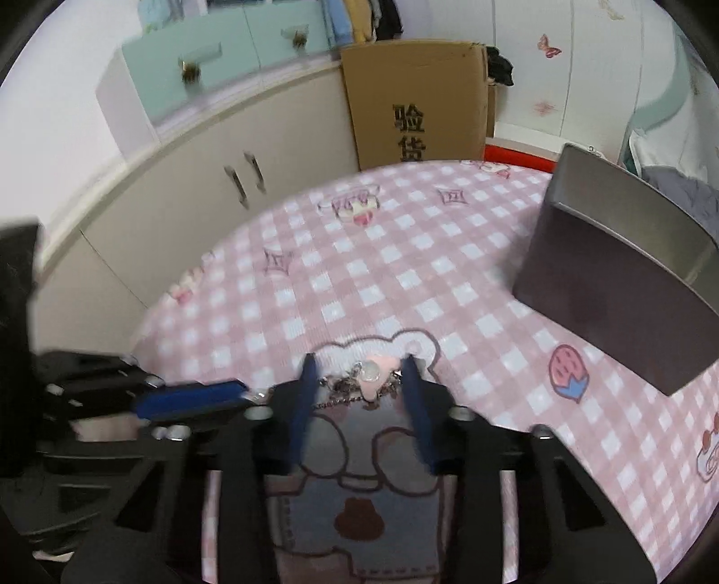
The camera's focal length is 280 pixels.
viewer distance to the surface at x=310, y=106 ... 0.69 m
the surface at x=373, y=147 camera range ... 0.90 m
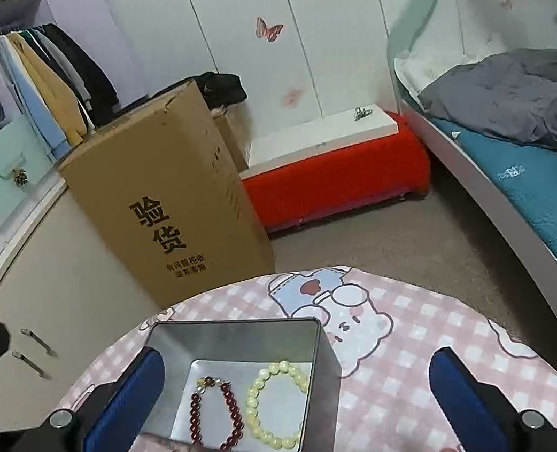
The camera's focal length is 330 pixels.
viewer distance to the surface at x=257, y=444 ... 0.21 m
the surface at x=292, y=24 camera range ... 1.25 m
